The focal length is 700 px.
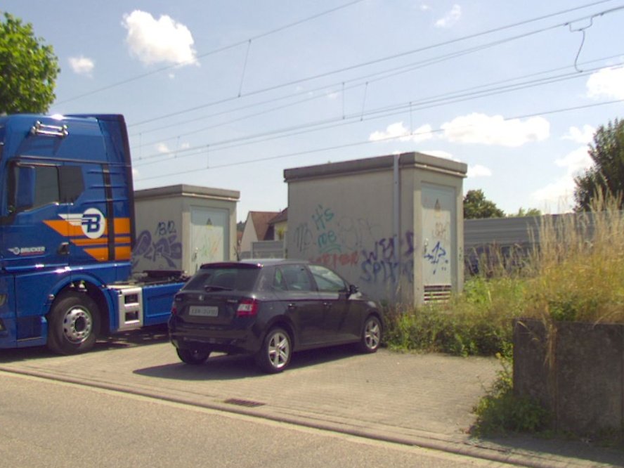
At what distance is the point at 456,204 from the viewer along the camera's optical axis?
44.6ft

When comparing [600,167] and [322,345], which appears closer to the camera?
[322,345]

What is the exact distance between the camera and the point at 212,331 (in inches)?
347

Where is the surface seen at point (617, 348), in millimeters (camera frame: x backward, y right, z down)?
(-5480, 2311, 853)

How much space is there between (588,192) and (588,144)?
2194 millimetres

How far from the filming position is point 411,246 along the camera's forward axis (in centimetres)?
1230

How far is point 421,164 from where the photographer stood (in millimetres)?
12502

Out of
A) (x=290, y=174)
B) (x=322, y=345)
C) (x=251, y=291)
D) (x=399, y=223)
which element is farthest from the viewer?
(x=290, y=174)

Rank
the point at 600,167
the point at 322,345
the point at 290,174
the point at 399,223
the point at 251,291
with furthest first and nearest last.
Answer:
the point at 600,167, the point at 290,174, the point at 399,223, the point at 322,345, the point at 251,291

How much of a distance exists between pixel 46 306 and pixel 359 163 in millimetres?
6061

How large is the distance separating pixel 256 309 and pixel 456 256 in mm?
5872

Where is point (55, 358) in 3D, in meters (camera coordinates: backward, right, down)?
(-10.47, -3.93, 1.85)

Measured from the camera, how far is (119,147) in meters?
11.7

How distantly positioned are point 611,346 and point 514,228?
2463cm

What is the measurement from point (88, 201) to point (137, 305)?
1.96 meters

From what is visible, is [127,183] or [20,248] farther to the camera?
[127,183]

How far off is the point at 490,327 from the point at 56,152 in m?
7.25

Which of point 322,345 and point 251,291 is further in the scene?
point 322,345

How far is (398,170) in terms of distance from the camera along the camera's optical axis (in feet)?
41.0

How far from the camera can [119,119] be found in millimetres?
11760

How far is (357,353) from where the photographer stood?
431 inches

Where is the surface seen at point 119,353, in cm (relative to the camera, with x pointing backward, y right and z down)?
(-1086, -305, 184)

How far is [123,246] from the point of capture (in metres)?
11.6
